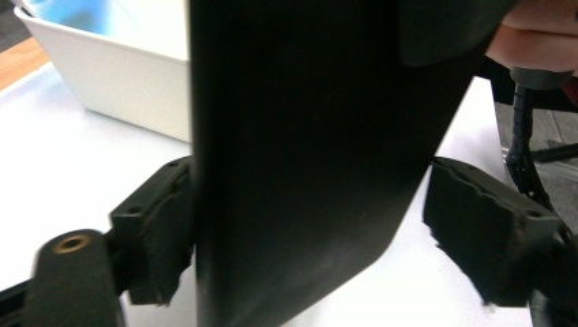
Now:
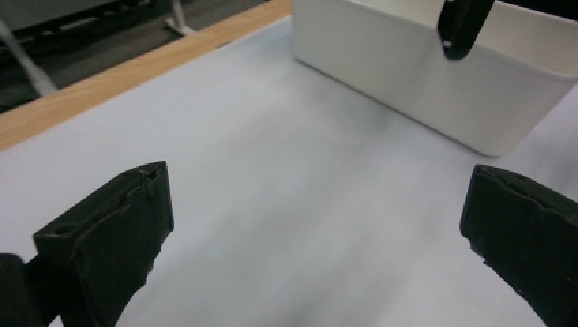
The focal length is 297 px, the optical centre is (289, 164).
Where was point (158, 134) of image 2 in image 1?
out of view
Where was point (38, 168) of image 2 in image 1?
out of view
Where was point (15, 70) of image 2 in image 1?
out of view
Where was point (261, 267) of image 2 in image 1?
out of view
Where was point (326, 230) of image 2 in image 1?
out of view
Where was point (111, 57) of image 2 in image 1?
out of view
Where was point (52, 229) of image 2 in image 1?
on the gripper
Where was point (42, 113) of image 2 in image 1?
out of view
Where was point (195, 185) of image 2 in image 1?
out of view
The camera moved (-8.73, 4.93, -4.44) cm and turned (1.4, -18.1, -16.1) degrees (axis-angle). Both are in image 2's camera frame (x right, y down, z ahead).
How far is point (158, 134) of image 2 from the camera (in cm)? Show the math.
Match in image 1: out of view, so can't triangulate
Depth: about 29.4 cm
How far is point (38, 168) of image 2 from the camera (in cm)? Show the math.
Match in image 1: out of view, so can't triangulate
Depth: about 26.5 cm
